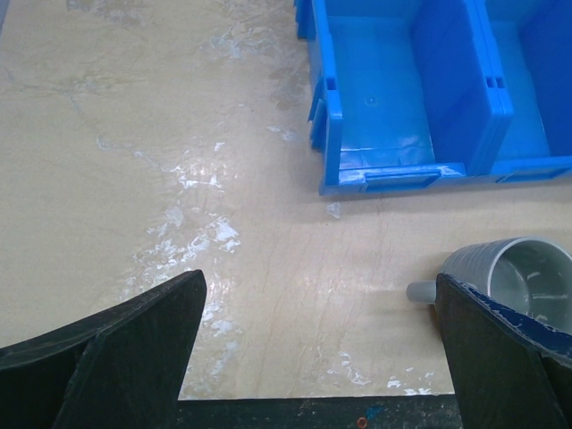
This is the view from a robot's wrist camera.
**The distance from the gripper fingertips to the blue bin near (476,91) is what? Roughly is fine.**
Estimated at 273 millimeters.

